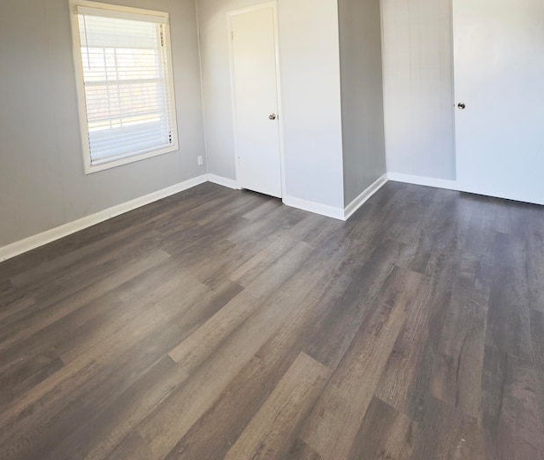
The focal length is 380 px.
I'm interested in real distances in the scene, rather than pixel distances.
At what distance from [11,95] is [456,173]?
4.40 m

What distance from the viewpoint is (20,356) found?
2106 millimetres

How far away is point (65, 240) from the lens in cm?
363

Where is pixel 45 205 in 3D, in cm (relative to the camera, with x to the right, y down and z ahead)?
(-211, -23, 354)

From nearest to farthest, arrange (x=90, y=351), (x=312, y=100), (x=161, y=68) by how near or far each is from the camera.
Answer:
1. (x=90, y=351)
2. (x=312, y=100)
3. (x=161, y=68)

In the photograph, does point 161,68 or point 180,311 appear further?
point 161,68

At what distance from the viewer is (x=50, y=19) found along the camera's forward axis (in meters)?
3.35

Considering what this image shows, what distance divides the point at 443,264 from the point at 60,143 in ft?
11.5

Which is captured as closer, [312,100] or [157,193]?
[312,100]

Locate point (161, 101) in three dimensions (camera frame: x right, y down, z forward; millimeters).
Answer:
(-1298, -1512, 4474)

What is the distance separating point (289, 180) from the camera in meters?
4.18

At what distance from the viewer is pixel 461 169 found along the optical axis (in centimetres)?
418

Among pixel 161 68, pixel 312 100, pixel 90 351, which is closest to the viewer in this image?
pixel 90 351

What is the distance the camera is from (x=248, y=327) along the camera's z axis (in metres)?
2.25

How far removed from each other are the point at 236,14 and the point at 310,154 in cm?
179

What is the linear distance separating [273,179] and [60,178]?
2169 millimetres

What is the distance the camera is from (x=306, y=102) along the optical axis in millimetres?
3773

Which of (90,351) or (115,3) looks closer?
(90,351)

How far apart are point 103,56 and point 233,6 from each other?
1504 millimetres

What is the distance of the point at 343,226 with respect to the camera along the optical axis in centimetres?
365

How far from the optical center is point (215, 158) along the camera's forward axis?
5069 mm

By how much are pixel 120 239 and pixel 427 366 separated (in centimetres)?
286

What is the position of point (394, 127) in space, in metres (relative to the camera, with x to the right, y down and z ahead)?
(1.52, -1.27, 4.72)
